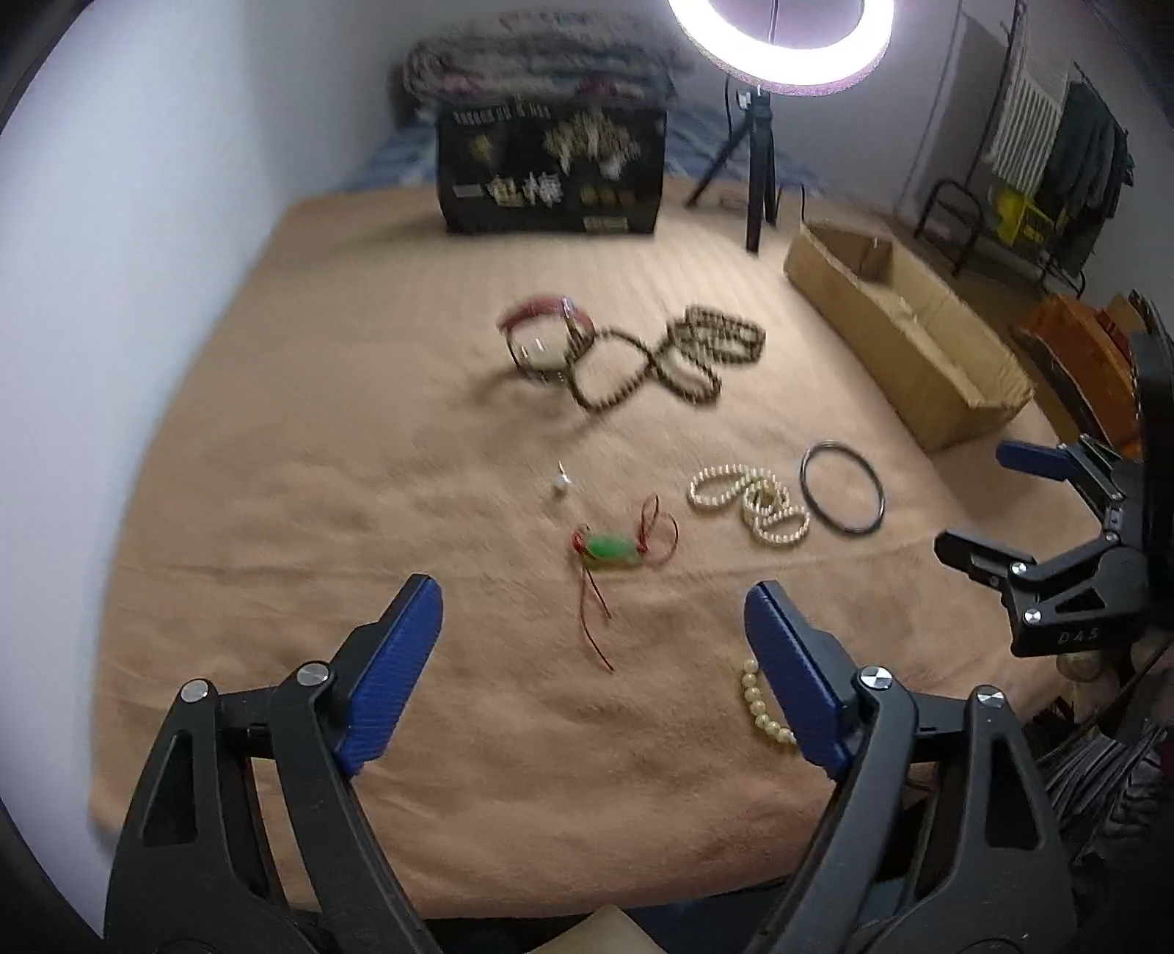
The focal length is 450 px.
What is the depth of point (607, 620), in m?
0.22
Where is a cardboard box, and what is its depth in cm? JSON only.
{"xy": [972, 379], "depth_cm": 34.4}
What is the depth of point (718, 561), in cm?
23.7
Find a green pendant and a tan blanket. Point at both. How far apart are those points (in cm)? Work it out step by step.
Green pendant: at (609, 548), depth ≈ 23.8 cm
Tan blanket: at (352, 435), depth ≈ 27.0 cm
Gap in the image plane ≈ 17.9 cm
Depth gap = 27.0 − 23.8 = 3.2 cm
Distance = √(gap in the image plane² + depth gap²) = √(17.9² + 3.2²) = 18.2 cm
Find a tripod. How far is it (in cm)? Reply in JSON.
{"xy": [756, 124], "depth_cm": 37.9}
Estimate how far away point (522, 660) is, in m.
0.20
